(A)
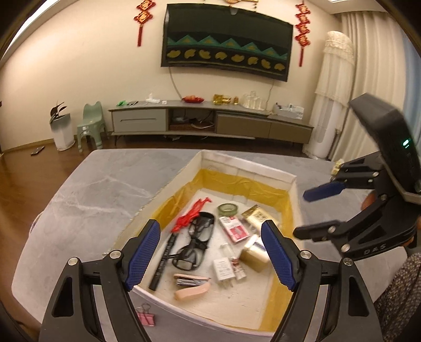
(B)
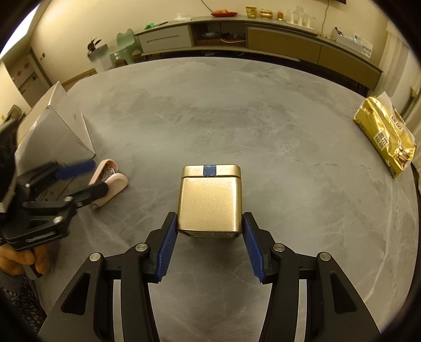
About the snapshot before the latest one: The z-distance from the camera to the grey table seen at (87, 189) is 0.390 meters.
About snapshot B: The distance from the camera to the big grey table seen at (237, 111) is 0.221 meters.
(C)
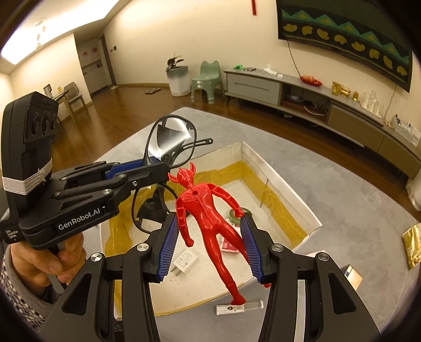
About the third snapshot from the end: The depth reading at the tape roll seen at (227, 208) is 0.374 meters.
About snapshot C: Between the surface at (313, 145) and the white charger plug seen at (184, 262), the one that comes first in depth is the white charger plug seen at (184, 262).
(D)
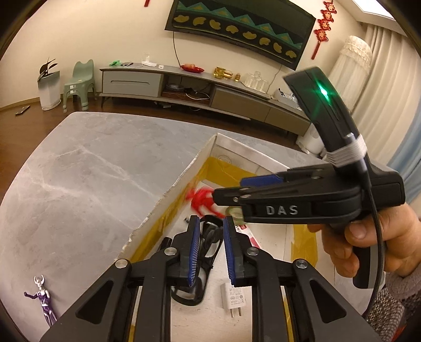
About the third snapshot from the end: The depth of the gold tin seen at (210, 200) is 0.115 meters.
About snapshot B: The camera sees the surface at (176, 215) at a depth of 0.116 meters.
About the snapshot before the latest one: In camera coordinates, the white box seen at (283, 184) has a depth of 0.238 meters.
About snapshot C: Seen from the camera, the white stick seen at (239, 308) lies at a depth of 0.203 meters.
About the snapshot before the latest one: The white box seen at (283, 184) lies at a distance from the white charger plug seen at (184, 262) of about 0.219 meters.
